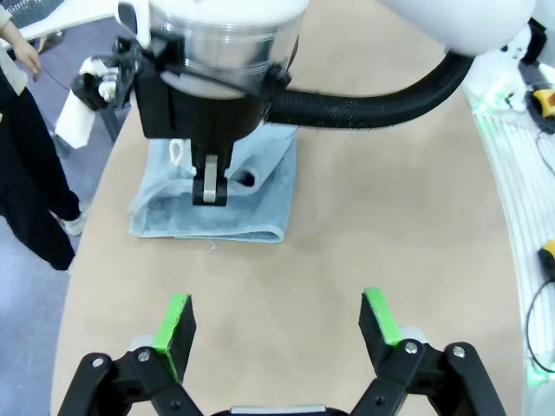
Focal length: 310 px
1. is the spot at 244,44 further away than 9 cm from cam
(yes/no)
Yes
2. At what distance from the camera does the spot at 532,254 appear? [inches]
About 19.6 in
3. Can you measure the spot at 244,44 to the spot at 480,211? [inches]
About 16.0 in
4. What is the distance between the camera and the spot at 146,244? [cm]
About 36.6 cm
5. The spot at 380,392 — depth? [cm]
About 7.5 cm
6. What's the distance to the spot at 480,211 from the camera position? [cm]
About 38.6 cm
